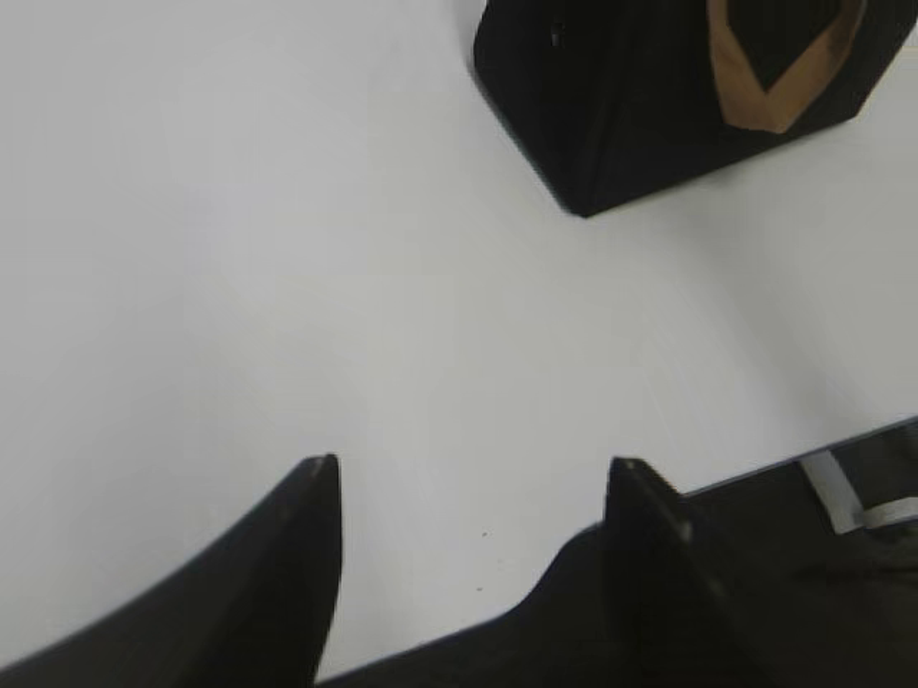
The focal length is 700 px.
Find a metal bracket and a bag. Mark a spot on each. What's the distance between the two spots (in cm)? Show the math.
Metal bracket: at (839, 496), depth ≈ 35.9 cm
Bag: at (646, 101), depth ≈ 37.9 cm
Gap across the image ≈ 22.6 cm
Depth gap = 37.9 - 35.9 = 2.0 cm
Total distance = √(gap across the image² + depth gap²) = √(22.6² + 2.0²) = 22.7 cm
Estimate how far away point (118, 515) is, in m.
0.314
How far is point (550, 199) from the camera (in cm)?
43.6
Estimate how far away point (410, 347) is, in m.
0.373
